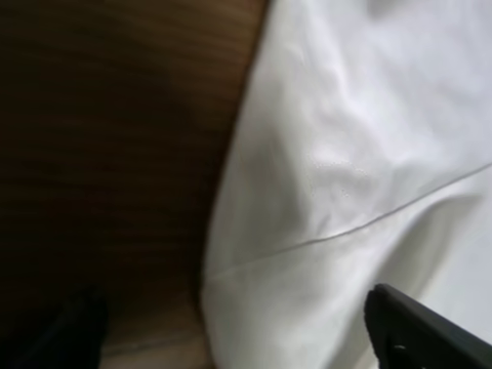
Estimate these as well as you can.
Looking at this frame, how far are the fingertips from the white fabric at [394, 179], in mm? Answer in a sentence.
=> The white fabric at [394, 179] sits 108 millimeters from the gripper's fingertips.
